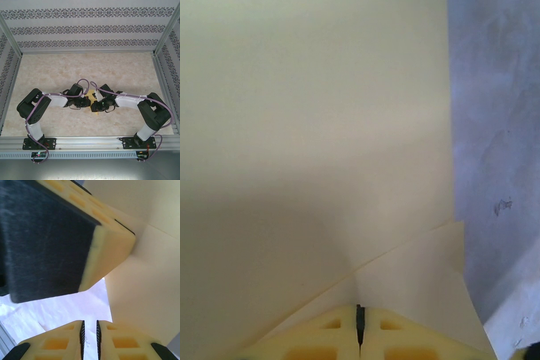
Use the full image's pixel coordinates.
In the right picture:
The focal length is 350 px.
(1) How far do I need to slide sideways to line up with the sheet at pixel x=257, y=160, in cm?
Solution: 2.2 cm left.
